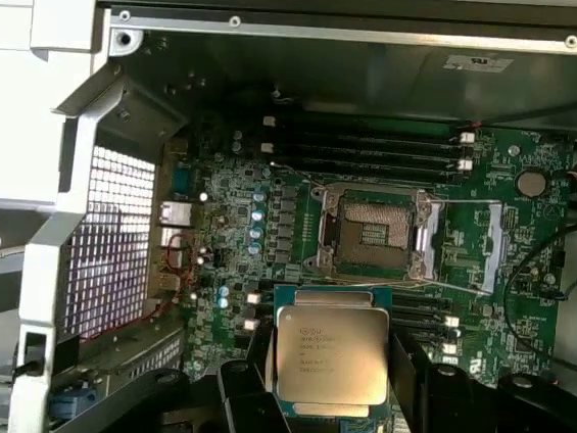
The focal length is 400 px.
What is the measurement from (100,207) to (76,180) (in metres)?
0.04

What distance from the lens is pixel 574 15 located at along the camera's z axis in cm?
15.8

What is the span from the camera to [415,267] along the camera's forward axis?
1.008 feet

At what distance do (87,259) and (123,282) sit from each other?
46mm

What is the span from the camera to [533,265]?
0.988 feet

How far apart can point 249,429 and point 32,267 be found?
0.501 ft

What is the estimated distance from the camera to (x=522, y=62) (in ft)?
0.65

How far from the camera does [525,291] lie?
0.975ft

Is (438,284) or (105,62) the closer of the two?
(105,62)

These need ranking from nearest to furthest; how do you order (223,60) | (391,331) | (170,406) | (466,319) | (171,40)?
(170,406) < (391,331) < (171,40) < (223,60) < (466,319)

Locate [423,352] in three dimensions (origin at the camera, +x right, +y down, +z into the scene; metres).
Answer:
(0.042, 0.042, 0.122)

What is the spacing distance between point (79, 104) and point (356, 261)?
0.21 metres

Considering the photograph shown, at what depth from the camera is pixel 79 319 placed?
0.721ft

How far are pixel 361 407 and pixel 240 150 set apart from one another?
23.7 cm

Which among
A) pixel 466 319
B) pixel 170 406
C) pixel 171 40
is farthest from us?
pixel 466 319

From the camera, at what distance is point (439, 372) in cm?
10.3

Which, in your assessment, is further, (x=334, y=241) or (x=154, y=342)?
(x=334, y=241)

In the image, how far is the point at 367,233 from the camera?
0.31m

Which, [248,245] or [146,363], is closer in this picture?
[146,363]

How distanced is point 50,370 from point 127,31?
158mm

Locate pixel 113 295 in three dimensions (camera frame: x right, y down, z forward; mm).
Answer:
(-111, 50, 257)

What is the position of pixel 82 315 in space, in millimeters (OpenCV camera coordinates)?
(-113, 54, 222)

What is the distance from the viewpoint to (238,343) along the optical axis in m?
0.33
